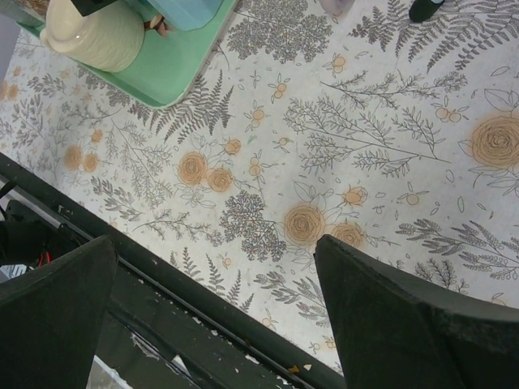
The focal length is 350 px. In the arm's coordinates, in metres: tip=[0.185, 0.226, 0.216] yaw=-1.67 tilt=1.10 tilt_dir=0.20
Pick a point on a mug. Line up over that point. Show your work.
Mug: pixel (100, 38)
Where the gripper would land: (328, 244)
Offset right in the image ≈ -0.235 m
Offset up in the image ≈ 0.245 m
Image right, in the arm's axes = (cos(yaw), sin(yaw)) = (cos(-1.67), sin(-1.67)) = (-0.099, -0.995)
Image up, in the arm's axes = (-sin(yaw), cos(yaw)) = (0.995, -0.099)
Move = offset right · image right + offset up · image up = -0.235 · (-0.099, -0.995) + 0.245 · (0.995, -0.099) = (0.267, 0.210) m
Target = tip + move = (0.185, 0.226) + (0.267, 0.210) = (0.452, 0.436) m
Distance to move = √(0.267² + 0.210²) = 0.340 m
Lined up before moving (within 0.02 m)? 0.340 ≥ 0.02, so no
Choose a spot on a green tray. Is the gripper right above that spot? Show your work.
Green tray: pixel (156, 79)
Where the gripper would land: (328, 244)
Offset right in the image ≈ -0.203 m
Offset up in the image ≈ 0.213 m
Image right, in the arm's axes = (cos(yaw), sin(yaw)) = (cos(-1.67), sin(-1.67)) = (-0.099, -0.995)
Image up, in the arm's axes = (-sin(yaw), cos(yaw)) = (0.995, -0.099)
Move = offset right · image right + offset up · image up = -0.203 · (-0.099, -0.995) + 0.213 · (0.995, -0.099) = (0.232, 0.181) m
Target = tip + move = (0.185, 0.226) + (0.232, 0.181) = (0.417, 0.407) m
Distance to move = √(0.232² + 0.181²) = 0.294 m
Lined up (within 0.02 m)? 0.294 ≥ 0.02, so no
